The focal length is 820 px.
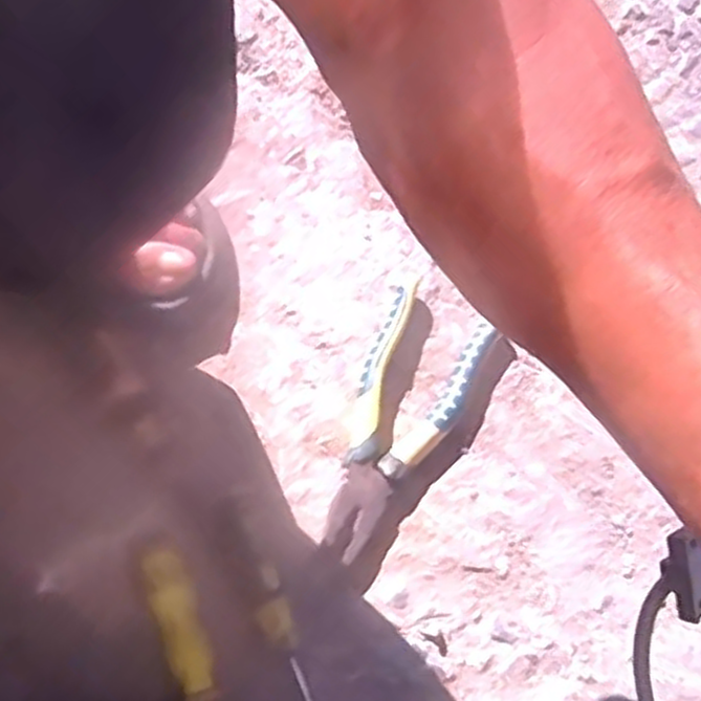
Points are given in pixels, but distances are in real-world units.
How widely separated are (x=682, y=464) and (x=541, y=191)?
93 millimetres

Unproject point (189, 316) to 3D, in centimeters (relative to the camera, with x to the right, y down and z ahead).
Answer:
(-10.8, -2.2, 55.3)

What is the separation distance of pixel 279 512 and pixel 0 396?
19.0 cm

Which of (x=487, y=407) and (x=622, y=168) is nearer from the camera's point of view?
(x=622, y=168)

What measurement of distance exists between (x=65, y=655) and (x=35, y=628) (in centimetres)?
2.5

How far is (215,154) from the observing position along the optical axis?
0.258 metres

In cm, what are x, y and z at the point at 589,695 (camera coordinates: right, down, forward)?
(14.3, 20.7, 47.6)

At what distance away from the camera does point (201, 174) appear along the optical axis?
266 mm

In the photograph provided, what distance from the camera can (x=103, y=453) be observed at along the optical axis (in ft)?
1.664

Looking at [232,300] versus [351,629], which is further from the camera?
[232,300]

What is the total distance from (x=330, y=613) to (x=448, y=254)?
28.0 centimetres

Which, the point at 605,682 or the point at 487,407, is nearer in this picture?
the point at 605,682

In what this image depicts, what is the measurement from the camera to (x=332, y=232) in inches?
23.13

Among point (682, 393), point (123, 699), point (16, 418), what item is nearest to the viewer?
point (682, 393)

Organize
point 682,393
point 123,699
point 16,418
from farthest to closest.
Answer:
point 16,418, point 123,699, point 682,393

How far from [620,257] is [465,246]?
0.179ft

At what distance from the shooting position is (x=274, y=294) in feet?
1.858

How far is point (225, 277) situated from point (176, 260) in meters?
0.045

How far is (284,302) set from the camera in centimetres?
56.4

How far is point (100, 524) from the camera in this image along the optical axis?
0.490m

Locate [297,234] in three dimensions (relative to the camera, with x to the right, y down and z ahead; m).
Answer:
(-0.037, -0.080, 0.586)

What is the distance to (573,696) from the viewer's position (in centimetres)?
47.6

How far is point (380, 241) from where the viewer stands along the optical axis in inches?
23.02
